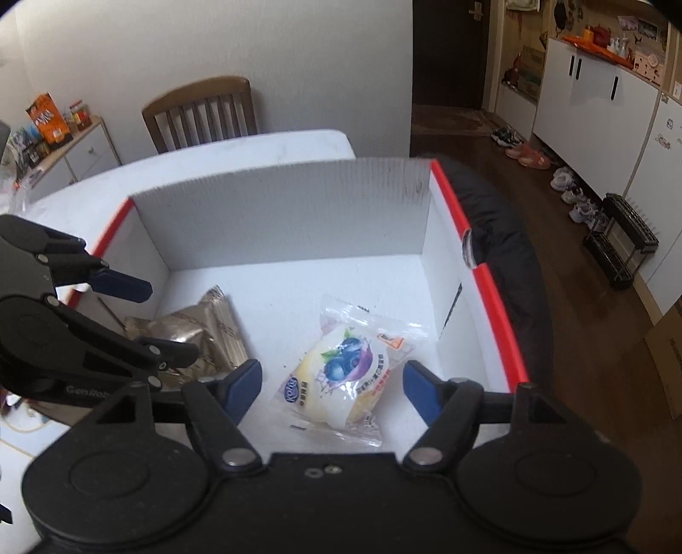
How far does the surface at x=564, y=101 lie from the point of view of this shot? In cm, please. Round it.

Around 134 centimeters.

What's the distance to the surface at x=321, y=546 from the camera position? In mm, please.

Approximately 35 millimeters.

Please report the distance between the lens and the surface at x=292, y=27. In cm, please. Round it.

Looks like 81 centimeters.

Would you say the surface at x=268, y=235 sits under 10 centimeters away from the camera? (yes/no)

No

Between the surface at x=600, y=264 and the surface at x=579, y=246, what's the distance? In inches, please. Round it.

Looks like 6 inches.

